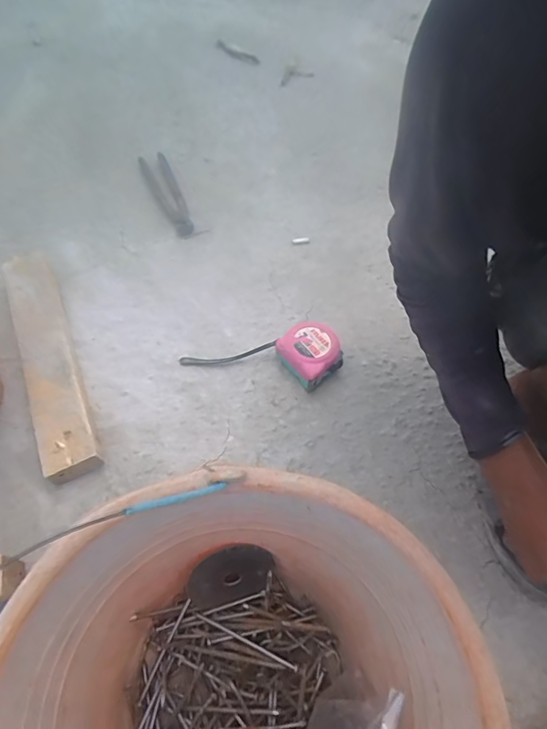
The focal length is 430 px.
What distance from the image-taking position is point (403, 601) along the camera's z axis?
12.46 inches

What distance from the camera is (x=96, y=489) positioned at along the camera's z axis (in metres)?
0.501

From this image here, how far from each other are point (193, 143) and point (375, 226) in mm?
431

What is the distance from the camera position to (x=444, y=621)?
27.1 cm

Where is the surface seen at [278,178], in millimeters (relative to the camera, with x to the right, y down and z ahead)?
(10, -375, 874)

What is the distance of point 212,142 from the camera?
916mm

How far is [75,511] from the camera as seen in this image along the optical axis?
0.484 meters

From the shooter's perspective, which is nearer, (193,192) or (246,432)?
(246,432)

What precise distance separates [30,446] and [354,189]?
0.726m

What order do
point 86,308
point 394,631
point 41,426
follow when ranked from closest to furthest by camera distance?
point 394,631 < point 41,426 < point 86,308

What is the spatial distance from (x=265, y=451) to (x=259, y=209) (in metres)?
0.496

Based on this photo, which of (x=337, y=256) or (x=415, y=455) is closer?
(x=415, y=455)

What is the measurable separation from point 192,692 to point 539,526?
335mm

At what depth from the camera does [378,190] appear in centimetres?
85.5

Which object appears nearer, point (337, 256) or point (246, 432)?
point (246, 432)

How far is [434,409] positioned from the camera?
0.585 m

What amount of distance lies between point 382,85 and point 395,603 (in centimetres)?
132.3

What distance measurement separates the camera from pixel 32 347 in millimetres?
567

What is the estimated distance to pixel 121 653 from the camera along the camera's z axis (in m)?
0.358

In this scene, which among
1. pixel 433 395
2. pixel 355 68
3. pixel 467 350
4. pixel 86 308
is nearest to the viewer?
pixel 467 350

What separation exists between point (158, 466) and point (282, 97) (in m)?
0.939

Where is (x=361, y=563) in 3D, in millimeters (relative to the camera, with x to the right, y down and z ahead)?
(72, 163, 355)

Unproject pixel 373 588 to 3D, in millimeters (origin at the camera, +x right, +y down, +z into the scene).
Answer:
(80, 179, 346)
